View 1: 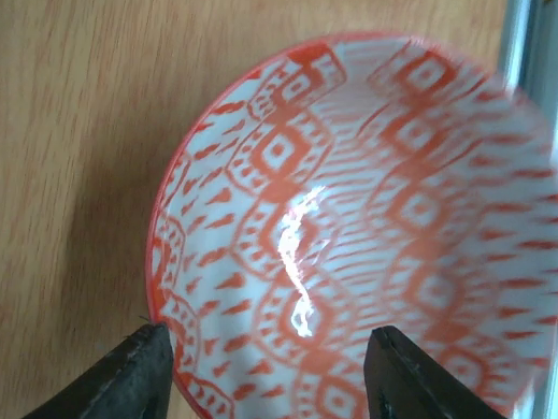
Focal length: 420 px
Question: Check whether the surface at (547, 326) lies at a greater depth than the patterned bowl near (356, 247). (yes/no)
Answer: no

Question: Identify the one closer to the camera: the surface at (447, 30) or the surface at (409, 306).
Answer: surface at (409, 306)

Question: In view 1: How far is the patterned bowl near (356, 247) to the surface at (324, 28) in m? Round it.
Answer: 0.09

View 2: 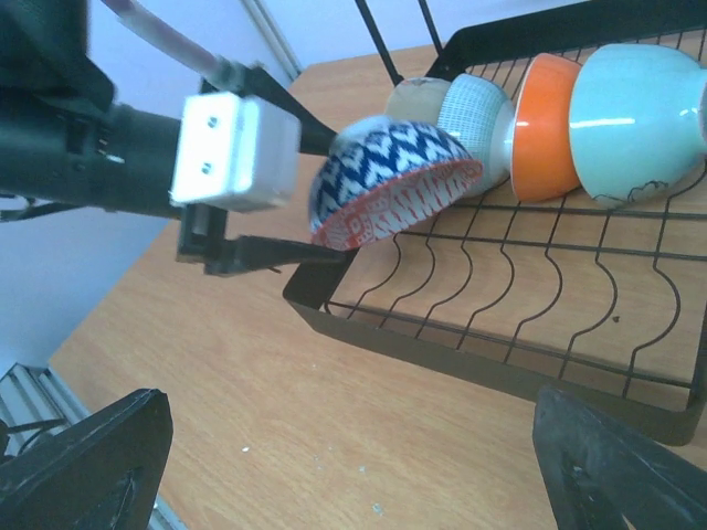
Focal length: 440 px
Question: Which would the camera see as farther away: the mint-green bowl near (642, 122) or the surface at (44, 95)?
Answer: mint-green bowl near (642, 122)

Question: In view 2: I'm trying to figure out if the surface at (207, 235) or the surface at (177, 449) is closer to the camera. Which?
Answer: surface at (207, 235)

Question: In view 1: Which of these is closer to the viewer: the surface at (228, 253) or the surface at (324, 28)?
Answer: surface at (228, 253)

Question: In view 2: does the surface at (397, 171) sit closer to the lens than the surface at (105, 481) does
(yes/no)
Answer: no

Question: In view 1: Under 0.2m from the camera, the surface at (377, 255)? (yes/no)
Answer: yes

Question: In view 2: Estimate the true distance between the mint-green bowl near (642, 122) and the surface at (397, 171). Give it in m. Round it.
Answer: 0.17

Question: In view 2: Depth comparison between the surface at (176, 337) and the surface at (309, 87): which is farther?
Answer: surface at (309, 87)

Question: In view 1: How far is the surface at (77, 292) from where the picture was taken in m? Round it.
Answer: 0.14

